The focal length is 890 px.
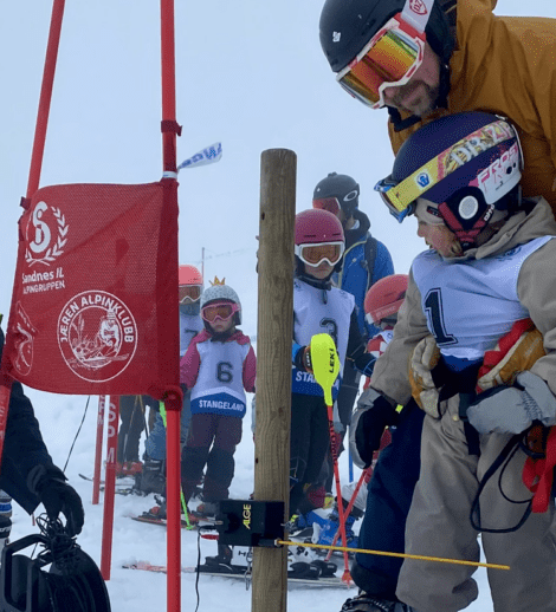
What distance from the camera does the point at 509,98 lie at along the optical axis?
2.38 meters

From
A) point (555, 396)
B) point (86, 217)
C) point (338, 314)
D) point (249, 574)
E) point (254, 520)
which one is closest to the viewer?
point (555, 396)

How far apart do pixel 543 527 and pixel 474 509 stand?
195 millimetres

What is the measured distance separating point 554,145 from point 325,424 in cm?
377

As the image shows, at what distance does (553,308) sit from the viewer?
2.15 m

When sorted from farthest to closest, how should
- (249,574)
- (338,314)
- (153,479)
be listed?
1. (153,479)
2. (338,314)
3. (249,574)

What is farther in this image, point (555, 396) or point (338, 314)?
point (338, 314)

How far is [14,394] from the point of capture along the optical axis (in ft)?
11.7

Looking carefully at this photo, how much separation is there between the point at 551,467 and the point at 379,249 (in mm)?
5113

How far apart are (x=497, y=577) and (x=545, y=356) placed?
663 mm

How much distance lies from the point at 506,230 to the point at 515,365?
0.36m

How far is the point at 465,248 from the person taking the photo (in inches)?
95.2

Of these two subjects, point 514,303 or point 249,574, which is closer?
point 514,303

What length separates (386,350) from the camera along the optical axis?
8.94 ft

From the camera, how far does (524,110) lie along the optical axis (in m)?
2.36

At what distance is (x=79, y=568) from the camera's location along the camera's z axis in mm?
3086

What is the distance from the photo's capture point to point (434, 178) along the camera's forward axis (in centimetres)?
233

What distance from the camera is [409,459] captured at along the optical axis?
102 inches

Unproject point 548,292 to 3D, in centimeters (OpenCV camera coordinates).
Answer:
(66, -3, 217)

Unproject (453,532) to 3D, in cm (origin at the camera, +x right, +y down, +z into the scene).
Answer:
(48, 62, 241)

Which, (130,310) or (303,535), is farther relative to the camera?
(303,535)

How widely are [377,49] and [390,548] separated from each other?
1385 mm

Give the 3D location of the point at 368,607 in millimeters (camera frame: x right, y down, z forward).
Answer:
(271, 903, 2609)
